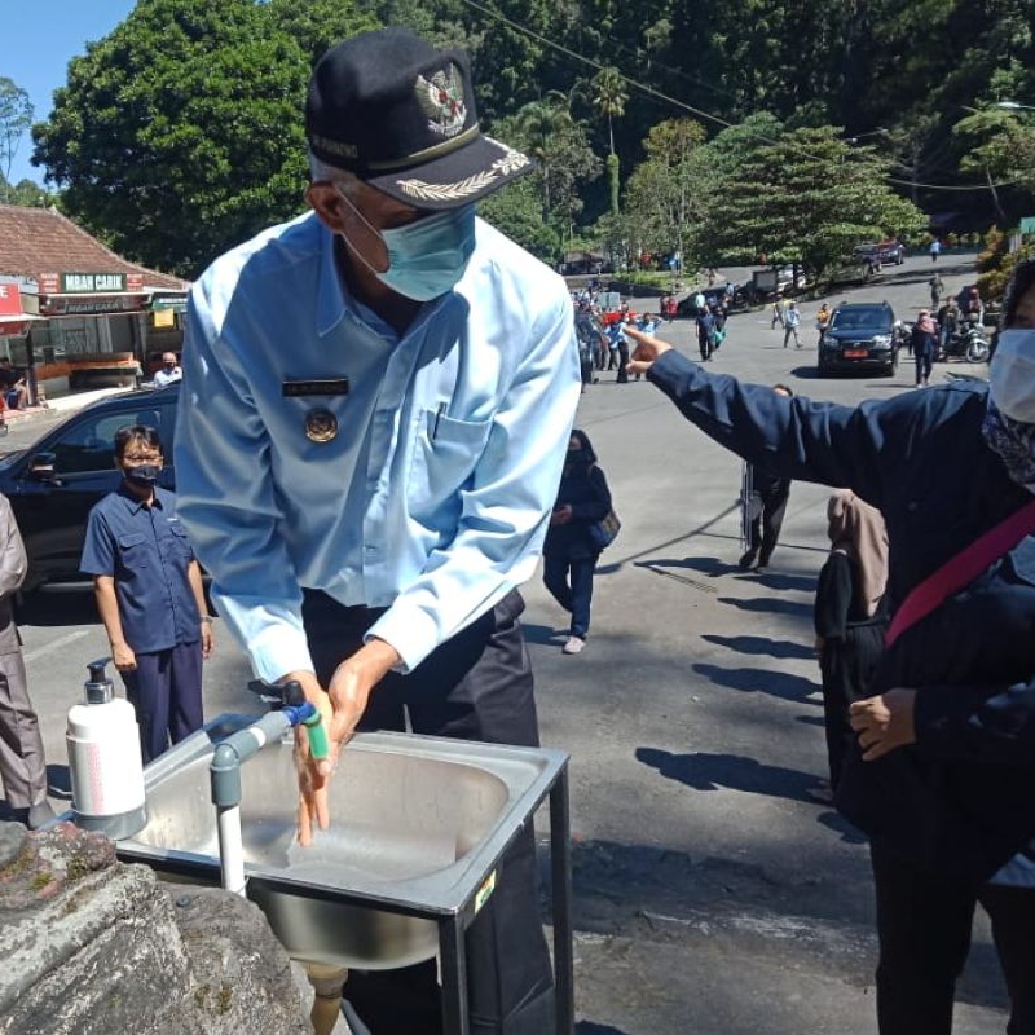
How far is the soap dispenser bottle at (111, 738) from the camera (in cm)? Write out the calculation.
Endpoints: (95, 660), (113, 840)
True span ≈ 31.8 cm
Apparent span = √((113 - 95)² + (840 - 660)²) = 181 px
Focal length ≈ 1090 px
Distance = focal length × true span / apparent span = 1090 × 31.8 / 181 = 191.5 cm
